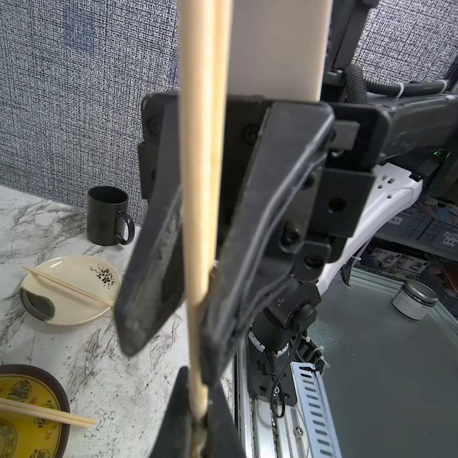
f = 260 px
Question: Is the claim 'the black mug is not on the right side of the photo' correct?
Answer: Yes.

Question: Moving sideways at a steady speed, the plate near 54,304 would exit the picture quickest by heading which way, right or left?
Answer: Left.

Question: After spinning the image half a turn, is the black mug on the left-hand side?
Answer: No.

